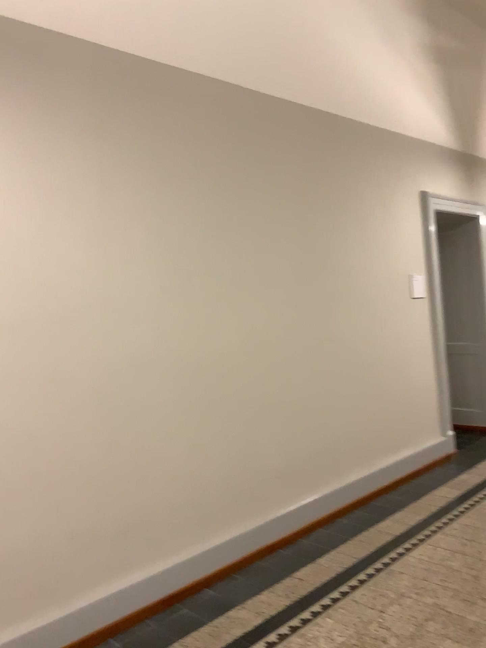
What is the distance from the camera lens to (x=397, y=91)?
190 inches

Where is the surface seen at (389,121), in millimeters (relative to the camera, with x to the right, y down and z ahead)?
(1315, -1737, 4777)

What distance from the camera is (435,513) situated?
3742 mm

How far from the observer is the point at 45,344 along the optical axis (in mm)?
2555

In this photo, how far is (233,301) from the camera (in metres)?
3.41

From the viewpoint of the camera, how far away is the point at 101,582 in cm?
268

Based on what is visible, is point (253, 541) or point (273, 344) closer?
point (253, 541)

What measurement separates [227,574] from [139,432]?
102 centimetres

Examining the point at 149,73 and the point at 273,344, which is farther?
the point at 273,344

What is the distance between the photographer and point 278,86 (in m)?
3.81

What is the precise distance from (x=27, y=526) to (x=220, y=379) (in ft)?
4.36

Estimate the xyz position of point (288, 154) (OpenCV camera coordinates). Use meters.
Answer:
(0.34, -1.17, 3.85)

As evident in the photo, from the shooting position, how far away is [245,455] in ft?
11.2

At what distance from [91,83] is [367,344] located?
9.19ft

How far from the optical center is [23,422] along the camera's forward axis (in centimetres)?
246

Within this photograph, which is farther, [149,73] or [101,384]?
[149,73]

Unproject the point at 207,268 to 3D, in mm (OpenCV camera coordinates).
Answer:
(-209, -296, 3279)

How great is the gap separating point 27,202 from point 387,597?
8.71 ft

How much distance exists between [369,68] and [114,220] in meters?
2.98

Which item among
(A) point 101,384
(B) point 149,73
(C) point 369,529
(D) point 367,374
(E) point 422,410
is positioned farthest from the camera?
(E) point 422,410

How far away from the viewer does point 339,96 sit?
4305 mm

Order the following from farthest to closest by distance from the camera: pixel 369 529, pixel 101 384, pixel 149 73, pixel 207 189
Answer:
pixel 369 529
pixel 207 189
pixel 149 73
pixel 101 384

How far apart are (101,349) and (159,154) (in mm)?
1166
